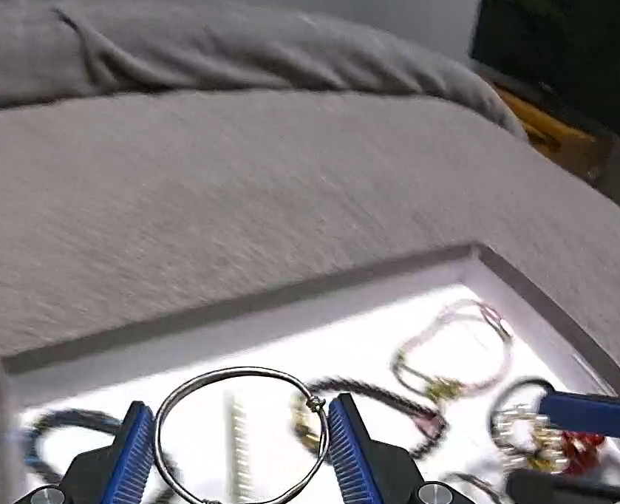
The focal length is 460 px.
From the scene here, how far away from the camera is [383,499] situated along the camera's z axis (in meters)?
0.08

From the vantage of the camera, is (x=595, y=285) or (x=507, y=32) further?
(x=507, y=32)

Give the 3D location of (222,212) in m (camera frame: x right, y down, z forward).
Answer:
(-0.066, -0.030, 0.339)

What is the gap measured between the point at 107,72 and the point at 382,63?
42.9cm

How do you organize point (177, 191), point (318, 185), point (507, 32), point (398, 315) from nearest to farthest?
point (398, 315) → point (177, 191) → point (318, 185) → point (507, 32)

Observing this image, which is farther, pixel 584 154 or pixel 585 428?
pixel 584 154

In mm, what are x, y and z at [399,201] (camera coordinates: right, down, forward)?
(82, -46, 408)

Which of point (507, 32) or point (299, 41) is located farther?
point (507, 32)

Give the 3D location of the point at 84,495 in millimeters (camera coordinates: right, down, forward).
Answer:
(-43, 47, 71)

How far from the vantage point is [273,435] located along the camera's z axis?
0.19 metres

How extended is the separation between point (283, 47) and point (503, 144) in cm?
36.3

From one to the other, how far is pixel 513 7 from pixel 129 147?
144.6cm

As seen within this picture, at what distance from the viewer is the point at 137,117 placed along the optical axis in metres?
0.48

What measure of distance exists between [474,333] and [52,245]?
282mm

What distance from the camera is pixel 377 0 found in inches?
84.18

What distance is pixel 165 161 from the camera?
397 mm

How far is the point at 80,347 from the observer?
0.17m

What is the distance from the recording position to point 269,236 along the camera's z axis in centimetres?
32.2

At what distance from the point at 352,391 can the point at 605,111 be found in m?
1.33

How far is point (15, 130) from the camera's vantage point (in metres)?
0.42

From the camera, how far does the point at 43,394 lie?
16.9 cm

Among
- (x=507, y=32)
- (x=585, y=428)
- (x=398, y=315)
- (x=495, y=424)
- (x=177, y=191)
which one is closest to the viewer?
(x=585, y=428)

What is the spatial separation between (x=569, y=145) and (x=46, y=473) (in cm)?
135.9
